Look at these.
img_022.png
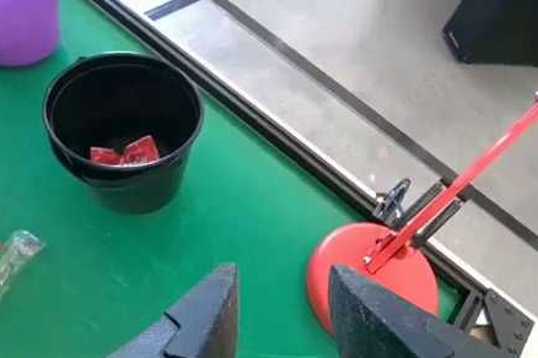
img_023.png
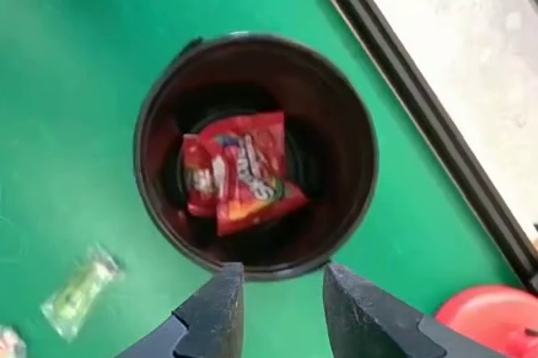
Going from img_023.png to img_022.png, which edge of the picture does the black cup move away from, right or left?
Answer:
Right
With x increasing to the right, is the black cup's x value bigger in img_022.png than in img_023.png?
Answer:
No
